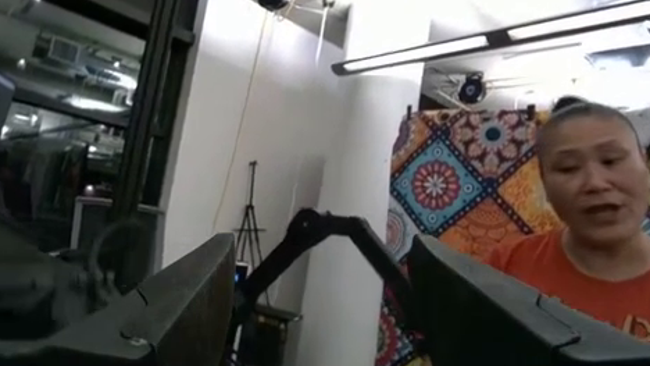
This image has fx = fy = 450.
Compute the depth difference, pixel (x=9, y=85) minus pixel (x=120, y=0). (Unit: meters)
roughly -1.75 meters
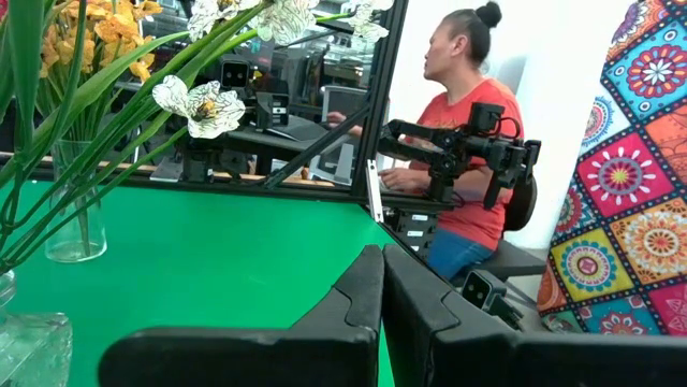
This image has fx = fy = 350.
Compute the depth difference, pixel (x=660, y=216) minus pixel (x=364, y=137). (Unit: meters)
roughly 0.70 meters
